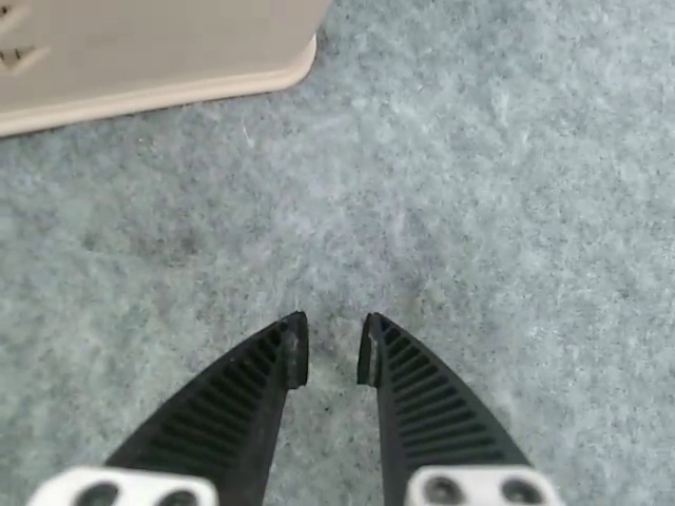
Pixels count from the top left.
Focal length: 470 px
**Calculate the distance from point x=633, y=426 to point x=331, y=436. Answer in mm. Roughly is fine. Digits only.**
125

**Depth estimate for point x=426, y=40, please. Answer in mm. Roughly is fine. Digits only.**
182

**i need the depth for point x=633, y=426
Answer in mm. Roughly is fine. Digits only.**
189

**What distance is point x=331, y=436 from the camera at, in mm? Roughly is fine. Digits only.**
151

**From the viewpoint of this shot, is point x=215, y=118 under 90 millimeters away?**
no

